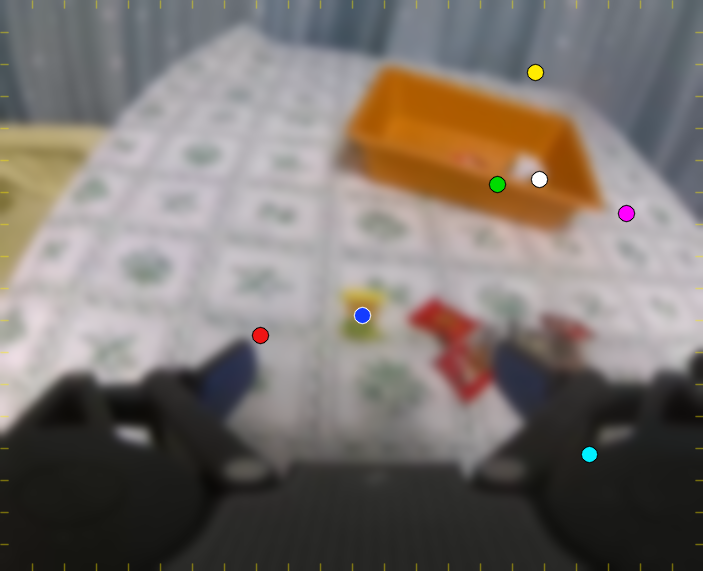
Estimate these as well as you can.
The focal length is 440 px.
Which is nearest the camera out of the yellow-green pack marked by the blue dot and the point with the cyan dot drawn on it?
the point with the cyan dot drawn on it

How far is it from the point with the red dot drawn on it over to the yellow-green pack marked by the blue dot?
0.076 metres

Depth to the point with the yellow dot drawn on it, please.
0.822 metres

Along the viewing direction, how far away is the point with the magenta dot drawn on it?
0.494 metres

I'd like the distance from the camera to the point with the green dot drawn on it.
0.403 metres

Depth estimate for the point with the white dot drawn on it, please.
0.503 metres

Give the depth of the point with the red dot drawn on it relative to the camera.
0.309 metres

